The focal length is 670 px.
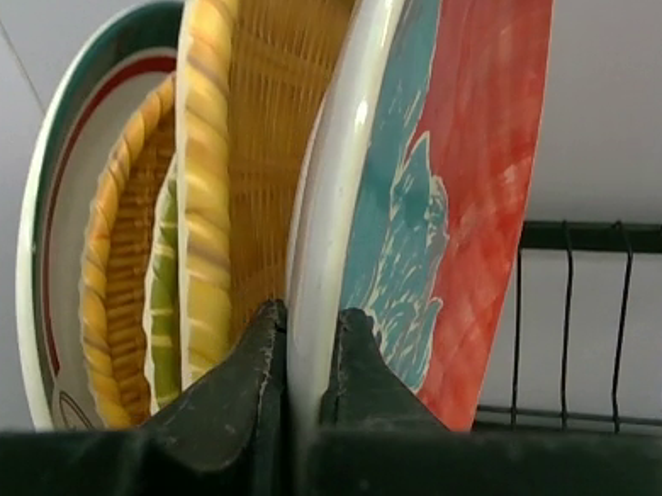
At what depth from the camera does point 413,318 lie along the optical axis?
0.20 meters

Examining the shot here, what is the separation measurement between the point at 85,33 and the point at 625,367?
34.5 centimetres

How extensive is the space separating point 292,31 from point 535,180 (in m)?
0.17

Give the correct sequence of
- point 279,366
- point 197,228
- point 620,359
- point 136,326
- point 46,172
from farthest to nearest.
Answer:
point 620,359 → point 136,326 → point 46,172 → point 197,228 → point 279,366

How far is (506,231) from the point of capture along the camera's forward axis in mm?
253

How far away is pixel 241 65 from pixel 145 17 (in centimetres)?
7.9

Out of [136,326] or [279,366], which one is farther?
[136,326]

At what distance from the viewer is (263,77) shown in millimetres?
168

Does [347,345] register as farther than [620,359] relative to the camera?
No

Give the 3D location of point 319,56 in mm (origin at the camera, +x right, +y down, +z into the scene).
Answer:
(-3, -60, 208)

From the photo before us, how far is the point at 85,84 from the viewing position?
191mm

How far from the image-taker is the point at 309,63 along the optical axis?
7.83 inches

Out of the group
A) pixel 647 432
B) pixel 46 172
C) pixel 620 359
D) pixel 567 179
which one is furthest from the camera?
pixel 647 432

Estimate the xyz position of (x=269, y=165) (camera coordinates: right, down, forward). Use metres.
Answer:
(-0.016, -0.021, 0.170)

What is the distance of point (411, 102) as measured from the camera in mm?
151

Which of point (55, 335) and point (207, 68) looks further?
point (55, 335)

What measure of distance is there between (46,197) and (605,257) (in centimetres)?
26.6

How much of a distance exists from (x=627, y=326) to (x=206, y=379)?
323 mm

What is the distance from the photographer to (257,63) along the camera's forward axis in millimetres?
161

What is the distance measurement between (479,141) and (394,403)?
0.454ft

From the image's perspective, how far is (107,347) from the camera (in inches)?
7.59

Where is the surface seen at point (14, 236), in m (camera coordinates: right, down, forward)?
(-0.160, -0.006, 0.338)

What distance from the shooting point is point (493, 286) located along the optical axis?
0.25 meters
